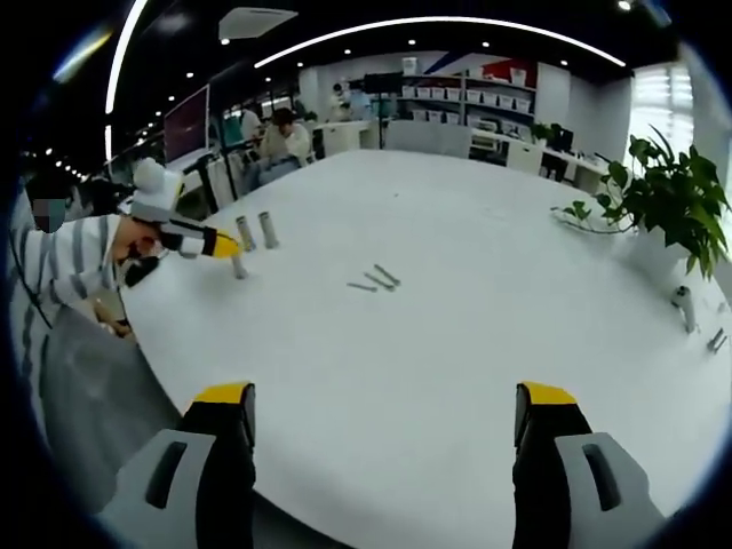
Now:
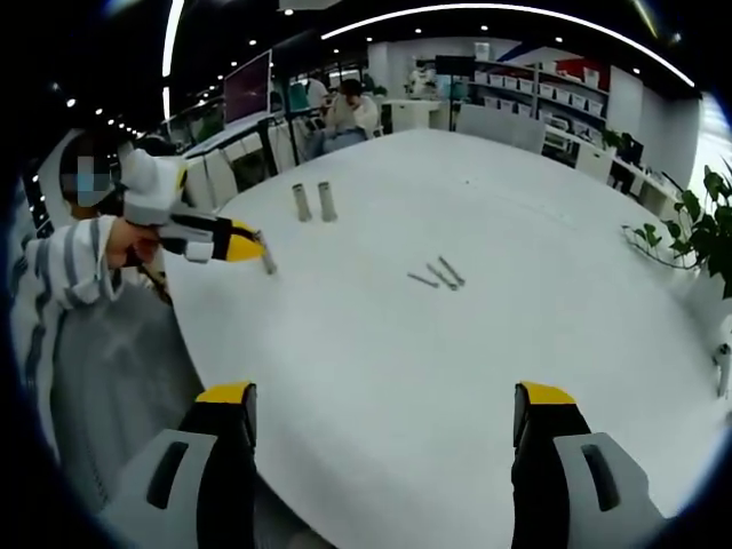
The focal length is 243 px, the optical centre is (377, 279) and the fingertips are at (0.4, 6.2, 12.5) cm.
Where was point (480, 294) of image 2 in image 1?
[420, 294]
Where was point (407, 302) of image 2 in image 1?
[351, 308]
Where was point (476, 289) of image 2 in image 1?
[414, 290]
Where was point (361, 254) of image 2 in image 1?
[305, 273]
